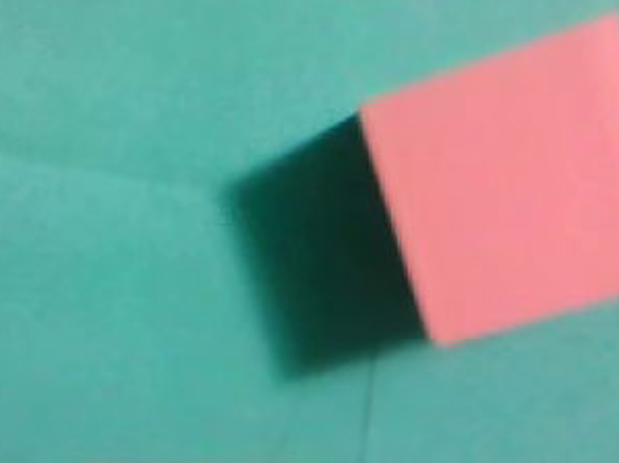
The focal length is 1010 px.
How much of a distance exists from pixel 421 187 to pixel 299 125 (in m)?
0.034

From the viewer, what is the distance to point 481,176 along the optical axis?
120 mm

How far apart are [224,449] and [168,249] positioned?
3.3 cm

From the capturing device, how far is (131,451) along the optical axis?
0.158m

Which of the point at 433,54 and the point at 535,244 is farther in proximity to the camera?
the point at 433,54

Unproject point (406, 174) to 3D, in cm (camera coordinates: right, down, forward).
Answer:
(1.1, -0.7, 12.1)

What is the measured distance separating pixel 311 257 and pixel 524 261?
0.040m

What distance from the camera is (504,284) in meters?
0.121

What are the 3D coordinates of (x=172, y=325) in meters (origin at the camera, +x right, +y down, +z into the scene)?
(-0.021, 0.015, 0.155)

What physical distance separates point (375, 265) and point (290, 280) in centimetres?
1.3

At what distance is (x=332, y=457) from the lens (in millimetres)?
156

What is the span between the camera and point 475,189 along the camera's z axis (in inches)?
4.72

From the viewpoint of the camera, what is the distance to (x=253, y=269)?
153 millimetres

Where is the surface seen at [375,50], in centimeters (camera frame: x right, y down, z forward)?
(0.9, -2.6, 14.8)

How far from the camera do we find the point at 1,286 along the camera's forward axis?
157mm

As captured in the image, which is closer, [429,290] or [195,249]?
[429,290]

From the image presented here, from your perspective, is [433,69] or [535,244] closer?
[535,244]

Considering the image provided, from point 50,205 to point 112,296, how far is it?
17 mm

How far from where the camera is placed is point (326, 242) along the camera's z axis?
15.2 centimetres

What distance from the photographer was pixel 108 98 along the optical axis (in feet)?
0.499
